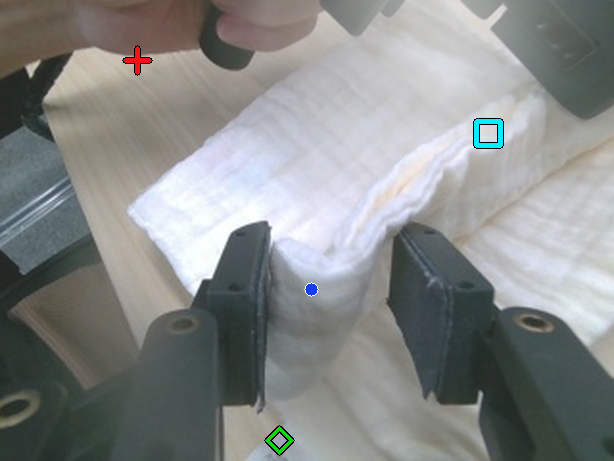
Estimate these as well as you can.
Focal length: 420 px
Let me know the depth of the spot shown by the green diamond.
12.2 cm

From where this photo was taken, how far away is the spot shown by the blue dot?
9.2 cm

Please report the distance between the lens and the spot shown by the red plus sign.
25.6 cm

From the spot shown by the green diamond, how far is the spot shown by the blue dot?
5.8 cm

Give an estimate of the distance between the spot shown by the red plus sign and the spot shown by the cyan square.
22.1 cm

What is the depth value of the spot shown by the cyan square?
12.4 cm

